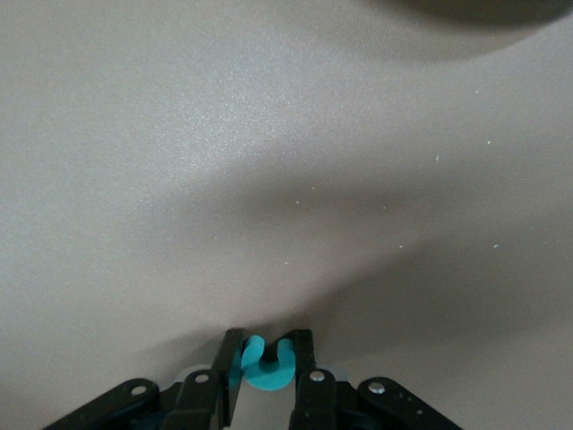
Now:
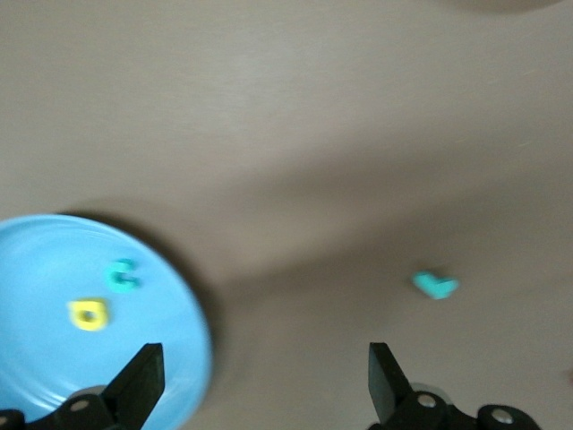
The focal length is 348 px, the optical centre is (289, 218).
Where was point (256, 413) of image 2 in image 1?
out of view
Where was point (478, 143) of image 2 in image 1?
[414, 256]
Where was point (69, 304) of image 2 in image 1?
out of view
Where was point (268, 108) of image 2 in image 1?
[93, 221]
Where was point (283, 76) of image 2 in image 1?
[110, 173]
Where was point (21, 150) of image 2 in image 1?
out of view
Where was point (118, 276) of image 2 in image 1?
out of view
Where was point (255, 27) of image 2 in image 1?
[60, 104]
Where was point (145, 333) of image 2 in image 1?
out of view
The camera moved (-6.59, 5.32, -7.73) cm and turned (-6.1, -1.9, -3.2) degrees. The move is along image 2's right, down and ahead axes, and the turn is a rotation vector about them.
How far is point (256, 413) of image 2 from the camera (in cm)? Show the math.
Match in image 1: out of view, so can't triangulate
Estimated depth: about 28.8 cm
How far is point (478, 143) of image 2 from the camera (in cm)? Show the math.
Match in image 1: (414, 256)
Lens distortion: small
Without the rotation = (414, 256) rotated by (6.1, 1.9, 3.2) degrees = (425, 226)
Disparity in y = 226 - 143 = 83 px
Pixels from centre = 226 - 218 = 8 px
Depth = (focal length * move down - pixels from centre * move ahead) / disparity = (348 * 5.32 - 8 * (-7.73)) / 83 = (1851.36 - (-61.84)) / 83 = 1913.2 / 83 = 23.1 cm
